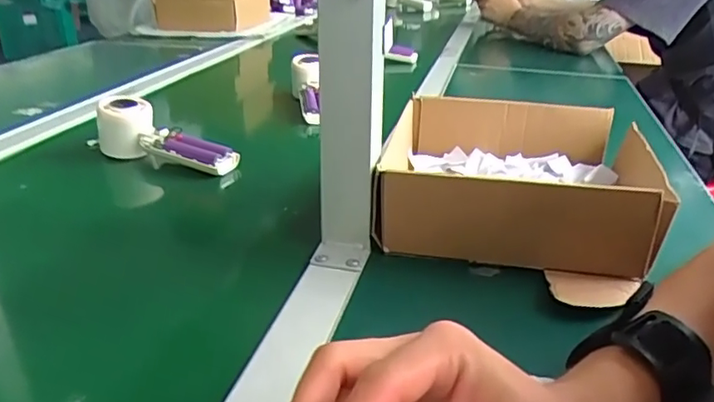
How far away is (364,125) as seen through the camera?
0.439 meters

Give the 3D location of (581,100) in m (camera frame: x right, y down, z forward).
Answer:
(0.444, -0.200, 1.141)

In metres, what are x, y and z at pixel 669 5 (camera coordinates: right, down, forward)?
(0.609, -0.381, 1.122)

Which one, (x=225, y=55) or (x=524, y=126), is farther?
(x=225, y=55)

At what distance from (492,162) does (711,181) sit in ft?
3.169

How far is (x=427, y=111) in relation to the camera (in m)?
0.619

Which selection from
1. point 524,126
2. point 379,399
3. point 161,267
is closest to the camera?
point 379,399

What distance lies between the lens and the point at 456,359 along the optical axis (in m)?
0.214

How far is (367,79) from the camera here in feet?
1.422

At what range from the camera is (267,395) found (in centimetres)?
32.5

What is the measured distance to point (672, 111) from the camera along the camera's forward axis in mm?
1277

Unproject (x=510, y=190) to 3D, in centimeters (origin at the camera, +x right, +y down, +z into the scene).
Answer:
(10.8, -0.7, 40.5)

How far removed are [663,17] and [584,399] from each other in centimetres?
111.4

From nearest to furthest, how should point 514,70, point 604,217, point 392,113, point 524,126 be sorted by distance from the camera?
point 604,217, point 524,126, point 514,70, point 392,113

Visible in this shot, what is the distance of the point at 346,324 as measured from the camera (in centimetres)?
39.1

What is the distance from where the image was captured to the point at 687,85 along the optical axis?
4.004 feet

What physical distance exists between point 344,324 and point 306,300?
0.099ft

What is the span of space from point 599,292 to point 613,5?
3.131 feet

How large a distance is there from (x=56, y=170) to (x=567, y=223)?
1.756ft

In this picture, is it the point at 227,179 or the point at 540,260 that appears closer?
the point at 540,260

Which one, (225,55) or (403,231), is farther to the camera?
(225,55)

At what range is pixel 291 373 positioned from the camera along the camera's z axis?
1.130ft

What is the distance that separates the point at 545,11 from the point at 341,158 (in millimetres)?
1048
